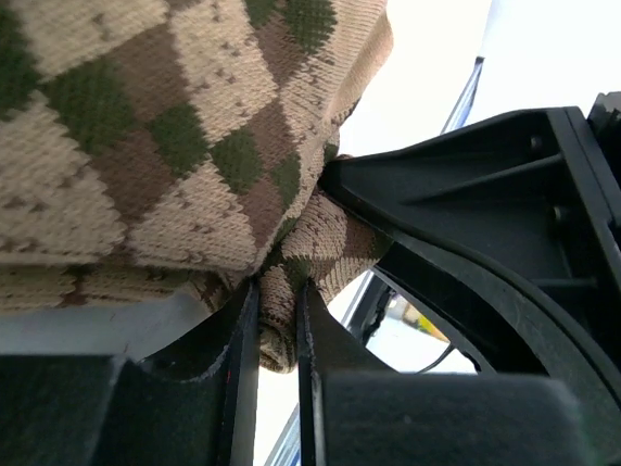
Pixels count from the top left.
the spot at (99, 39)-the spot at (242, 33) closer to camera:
The spot at (99, 39)
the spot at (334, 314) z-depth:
0.309 m
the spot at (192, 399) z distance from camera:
0.050 m
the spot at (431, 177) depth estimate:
0.145 m
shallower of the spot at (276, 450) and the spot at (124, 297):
The spot at (124, 297)
